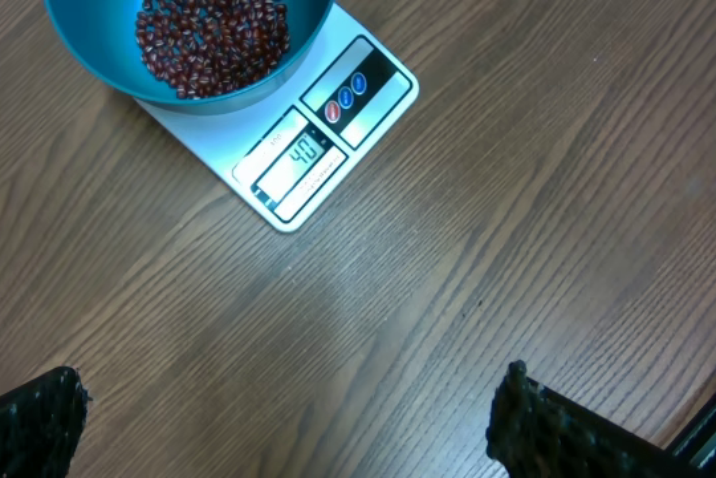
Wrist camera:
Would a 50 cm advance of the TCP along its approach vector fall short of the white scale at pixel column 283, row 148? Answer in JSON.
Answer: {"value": false}
